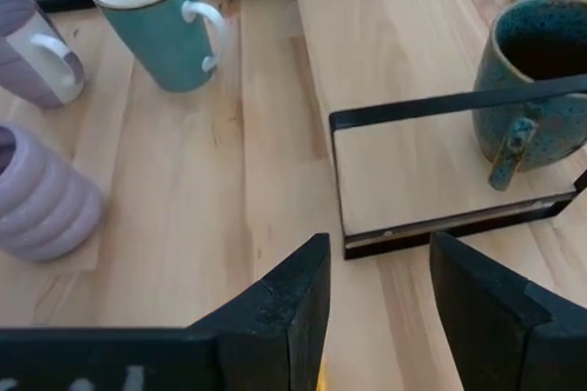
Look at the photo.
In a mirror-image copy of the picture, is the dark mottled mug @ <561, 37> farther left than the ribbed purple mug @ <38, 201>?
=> yes
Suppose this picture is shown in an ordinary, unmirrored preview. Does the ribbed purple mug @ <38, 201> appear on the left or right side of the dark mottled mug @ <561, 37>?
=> left
